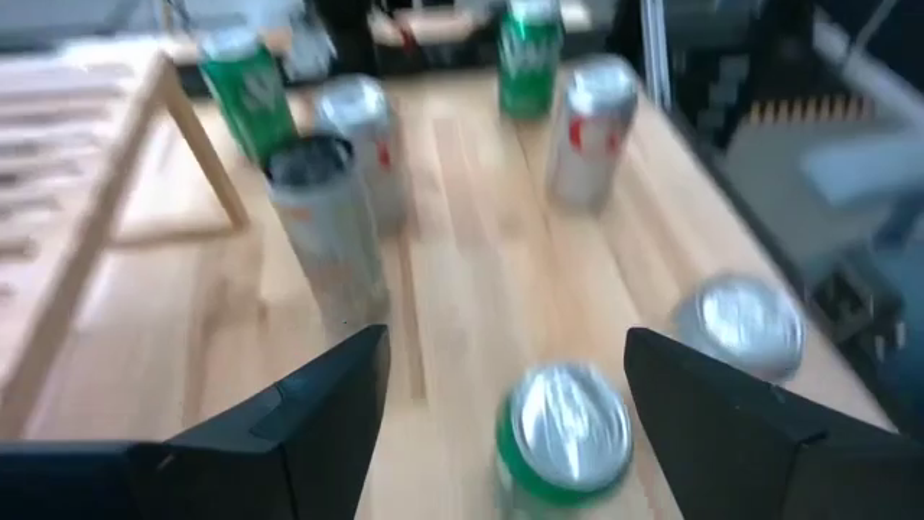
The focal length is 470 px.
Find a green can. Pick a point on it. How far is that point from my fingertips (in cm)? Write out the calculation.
Where the fingertips would meet: at (509, 346), depth ≈ 11.0 cm
Green can: at (238, 70), depth ≈ 41.7 cm
Forward = object depth - fingertip depth = 41.7 - 11.0 = 30.7 cm
Right of the fingertips ≈ -21.4 cm
Down from the fingertips ≈ -19.4 cm
Straight-line distance = √(forward² + right² + down²) = √(30.7² + (-21.4)² + (-19.4)²) = 42.2 cm
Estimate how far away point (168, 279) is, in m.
0.407
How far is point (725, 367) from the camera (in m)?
0.083
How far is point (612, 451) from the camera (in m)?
0.197
